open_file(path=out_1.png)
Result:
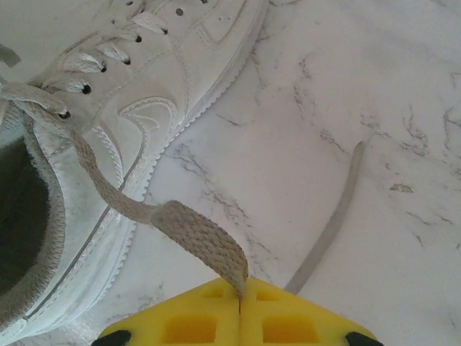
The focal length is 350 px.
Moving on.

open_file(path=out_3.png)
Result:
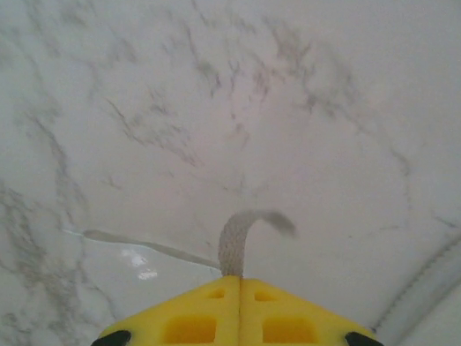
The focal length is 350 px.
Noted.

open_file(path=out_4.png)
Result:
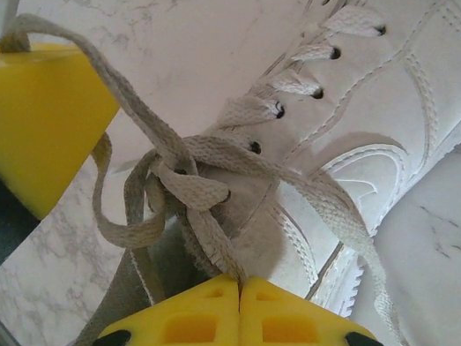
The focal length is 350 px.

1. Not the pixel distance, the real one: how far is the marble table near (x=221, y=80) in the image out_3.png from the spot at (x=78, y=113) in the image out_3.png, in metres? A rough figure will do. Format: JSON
{"value_m": 0.11}
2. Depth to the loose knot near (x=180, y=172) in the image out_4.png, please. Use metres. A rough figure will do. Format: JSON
{"value_m": 0.10}
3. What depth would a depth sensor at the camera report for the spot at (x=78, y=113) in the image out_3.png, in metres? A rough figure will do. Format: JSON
{"value_m": 0.26}
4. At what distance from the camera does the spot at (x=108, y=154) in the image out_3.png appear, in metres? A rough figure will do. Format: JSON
{"value_m": 0.25}
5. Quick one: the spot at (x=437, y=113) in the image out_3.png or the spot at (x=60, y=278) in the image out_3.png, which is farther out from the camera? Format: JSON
{"value": "spot at (x=60, y=278) in the image out_3.png"}
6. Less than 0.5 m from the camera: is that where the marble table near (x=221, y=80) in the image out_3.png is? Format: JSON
{"value": true}
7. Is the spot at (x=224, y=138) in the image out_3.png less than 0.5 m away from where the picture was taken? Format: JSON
{"value": true}
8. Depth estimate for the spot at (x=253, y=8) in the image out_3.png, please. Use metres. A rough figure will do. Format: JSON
{"value_m": 0.22}
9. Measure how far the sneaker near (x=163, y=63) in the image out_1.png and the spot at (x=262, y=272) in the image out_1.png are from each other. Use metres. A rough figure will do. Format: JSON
{"value_m": 0.14}
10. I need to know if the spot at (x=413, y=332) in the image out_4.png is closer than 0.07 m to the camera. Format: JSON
{"value": false}
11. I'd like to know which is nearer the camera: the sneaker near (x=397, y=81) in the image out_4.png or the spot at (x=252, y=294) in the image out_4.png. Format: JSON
{"value": "spot at (x=252, y=294) in the image out_4.png"}
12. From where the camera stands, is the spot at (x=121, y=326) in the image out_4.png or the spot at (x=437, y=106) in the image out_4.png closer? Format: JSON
{"value": "spot at (x=121, y=326) in the image out_4.png"}
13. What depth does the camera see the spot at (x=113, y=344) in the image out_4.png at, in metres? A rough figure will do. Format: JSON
{"value_m": 0.06}
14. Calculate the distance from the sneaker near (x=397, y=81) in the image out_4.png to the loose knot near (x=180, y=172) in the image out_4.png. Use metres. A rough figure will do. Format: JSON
{"value_m": 0.08}
